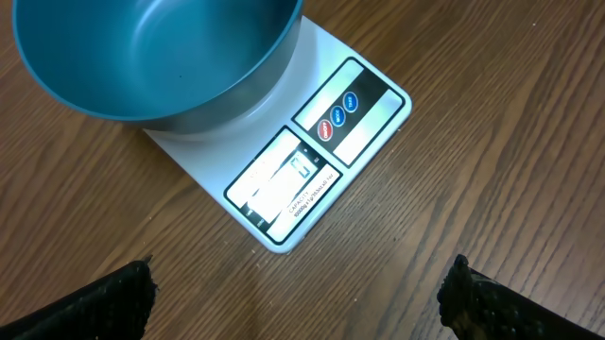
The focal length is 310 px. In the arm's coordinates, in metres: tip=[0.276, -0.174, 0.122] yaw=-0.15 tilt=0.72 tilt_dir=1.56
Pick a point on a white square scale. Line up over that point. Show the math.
White square scale: pixel (276, 163)
Where the gripper would land: (322, 264)
Error right in the image ~ -0.033 m
Error up in the image ~ 0.069 m
Image right, in the arm's axes = (cos(yaw), sin(yaw)) = (cos(-0.15), sin(-0.15)) = (0.989, -0.149)
Image up, in the arm's axes = (-sin(yaw), cos(yaw)) = (0.149, 0.989)
Move = error right * image right + error up * image up = -0.033 * (0.989, -0.149) + 0.069 * (0.149, 0.989) = (-0.022, 0.073) m
Target = tip + move = (0.276, -0.174) + (-0.022, 0.073) = (0.254, -0.101) m
Length of the move = sqrt((-0.022)**2 + 0.073**2) = 0.076 m
Lined up before the move (within 0.02 m)? 0.076 >= 0.02, so no
